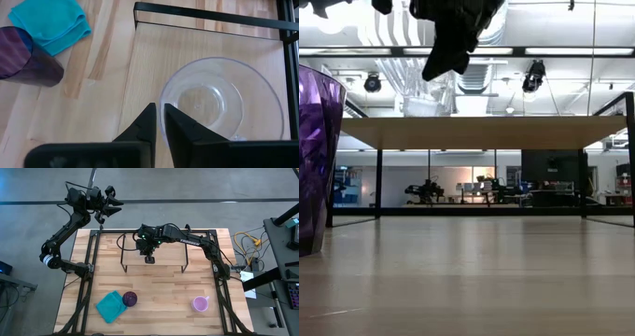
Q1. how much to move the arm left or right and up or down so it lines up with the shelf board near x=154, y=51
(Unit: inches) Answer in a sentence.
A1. Getting the TCP in line with the shelf board near x=154, y=51 takes 0.2 inches to the left and 1.0 inches up.

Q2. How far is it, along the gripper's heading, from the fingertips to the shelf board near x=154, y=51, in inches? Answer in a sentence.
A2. Along the tool axis, the shelf board near x=154, y=51 sits beyond the tool tip by 4.2 inches.

